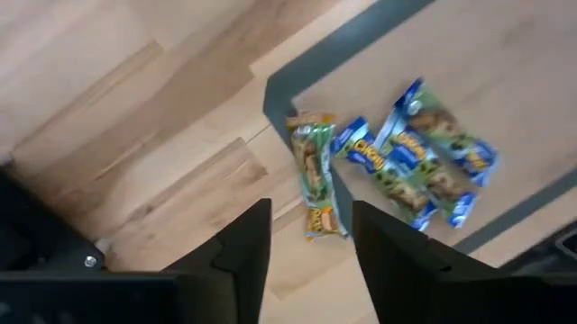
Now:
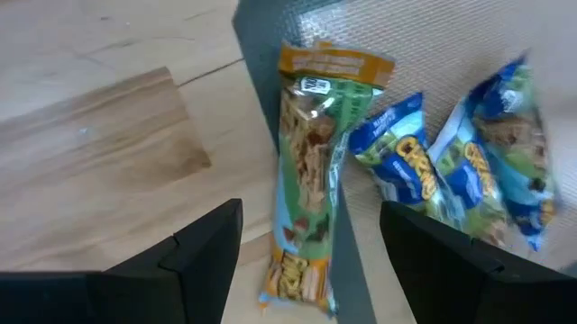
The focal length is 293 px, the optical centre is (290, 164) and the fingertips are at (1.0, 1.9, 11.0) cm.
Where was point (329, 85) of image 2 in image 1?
[310, 128]
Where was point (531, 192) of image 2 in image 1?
[454, 151]
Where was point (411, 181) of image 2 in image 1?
[366, 162]
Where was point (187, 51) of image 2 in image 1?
[247, 128]
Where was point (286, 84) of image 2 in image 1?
[291, 132]
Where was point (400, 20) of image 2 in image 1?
[345, 82]
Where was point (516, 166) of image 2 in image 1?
[437, 139]
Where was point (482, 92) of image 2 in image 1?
[401, 105]
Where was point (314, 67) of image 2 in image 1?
[301, 122]
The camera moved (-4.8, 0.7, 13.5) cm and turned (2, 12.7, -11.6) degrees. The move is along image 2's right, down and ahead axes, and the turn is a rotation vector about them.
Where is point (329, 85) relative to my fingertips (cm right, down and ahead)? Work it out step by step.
Match in image 1: (310, 128)
Lens distortion: small
Corrected for the turn = (310, 128) rotated by (-2, -12.7, 11.6) degrees = (251, 136)
Disparity in x = 251 - 329 = -78 px
Pixels from centre = 251 - 290 = -39 px
Depth = (focal length × move right - pixels from centre × move ahead) / disparity = (293 × (-4.8) - (-39) × 13.5) / (-78) = (-1406.4 - (-526.5)) / (-78) = -879.9 / (-78) = 11.3 cm
Right of the camera = (x - centre x) × depth / focal length = (329 - 290) × 11.3 / 293 = 1.5 cm
Down from the camera = (y - centre y) × depth / focal length = (85 - 164) × 11.3 / 293 = -3.0 cm
Offset = (right, down, depth) - fingertips = (1.5, -3.0, 11.3) - (1.0, 1.9, 11.0) = (0.5, -4.9, 0.3) cm
Between the fingers? no
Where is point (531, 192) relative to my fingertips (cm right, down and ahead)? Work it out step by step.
Match in image 1: (454, 151)
Lens distortion: small
Corrected for the turn = (454, 151) rotated by (-2, -12.7, 11.6) degrees = (376, 186)
Disparity in x = 376 - 531 = -155 px
Pixels from centre = 376 - 290 = 86 px
Depth = (focal length × move right - pixels from centre × move ahead) / disparity = (293 × (-4.8) - 86 × 13.5) / (-155) = (-1406.4 - 1161) / (-155) = -2567.4 / (-155) = 16.6 cm
Right of the camera = (x - centre x) × depth / focal length = (531 - 290) × 16.6 / 293 = 13.7 cm
Down from the camera = (y - centre y) × depth / focal length = (192 - 164) × 16.6 / 293 = 1.6 cm
Offset = (right, down, depth) - fingertips = (13.7, 1.6, 16.6) - (1.0, 1.9, 11.0) = (12.7, -0.3, 5.6) cm
Between the fingers? no
